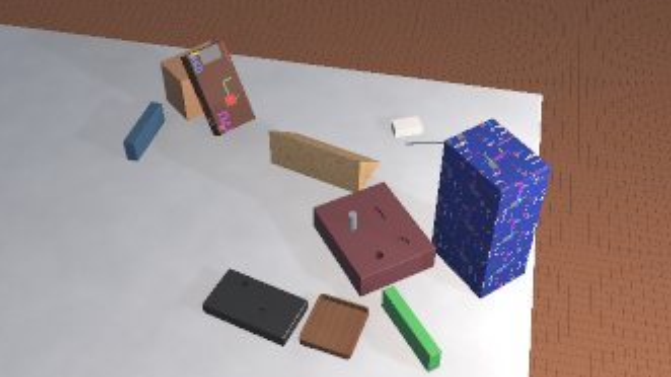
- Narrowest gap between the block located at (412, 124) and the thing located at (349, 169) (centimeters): 5.4
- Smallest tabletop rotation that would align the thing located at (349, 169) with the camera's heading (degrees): 63
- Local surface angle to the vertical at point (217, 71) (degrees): 35
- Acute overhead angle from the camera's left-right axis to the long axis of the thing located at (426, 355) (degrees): 62
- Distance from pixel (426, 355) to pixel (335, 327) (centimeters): 11.3
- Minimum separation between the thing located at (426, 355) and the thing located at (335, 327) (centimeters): 1.9
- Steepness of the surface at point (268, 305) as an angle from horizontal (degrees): 2
